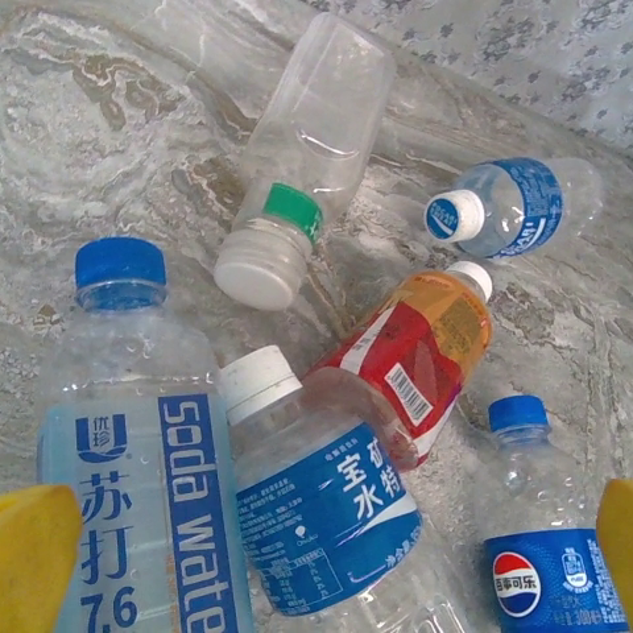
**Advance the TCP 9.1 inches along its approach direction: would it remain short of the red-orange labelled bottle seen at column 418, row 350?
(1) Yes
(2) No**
2

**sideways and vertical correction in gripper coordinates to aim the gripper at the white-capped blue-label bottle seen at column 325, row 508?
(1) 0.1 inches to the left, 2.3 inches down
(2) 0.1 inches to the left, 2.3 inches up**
1

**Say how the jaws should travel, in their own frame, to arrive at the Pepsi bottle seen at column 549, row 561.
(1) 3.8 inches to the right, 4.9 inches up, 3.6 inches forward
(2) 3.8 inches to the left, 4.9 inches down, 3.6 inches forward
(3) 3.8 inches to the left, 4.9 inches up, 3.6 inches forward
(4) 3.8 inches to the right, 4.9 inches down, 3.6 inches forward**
4

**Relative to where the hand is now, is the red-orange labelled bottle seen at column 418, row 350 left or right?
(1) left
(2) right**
2

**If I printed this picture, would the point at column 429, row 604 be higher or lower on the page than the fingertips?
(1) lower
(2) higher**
1

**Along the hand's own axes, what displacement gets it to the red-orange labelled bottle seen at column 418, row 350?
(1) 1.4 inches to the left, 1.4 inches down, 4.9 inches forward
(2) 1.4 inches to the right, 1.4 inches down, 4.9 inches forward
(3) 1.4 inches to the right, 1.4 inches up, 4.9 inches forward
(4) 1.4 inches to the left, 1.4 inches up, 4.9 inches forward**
2

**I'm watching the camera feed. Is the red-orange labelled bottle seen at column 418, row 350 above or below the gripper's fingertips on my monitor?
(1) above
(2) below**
1

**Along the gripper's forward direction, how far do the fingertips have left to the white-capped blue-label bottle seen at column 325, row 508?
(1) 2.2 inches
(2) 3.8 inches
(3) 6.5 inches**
1

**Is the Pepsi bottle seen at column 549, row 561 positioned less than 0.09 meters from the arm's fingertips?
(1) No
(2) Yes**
1

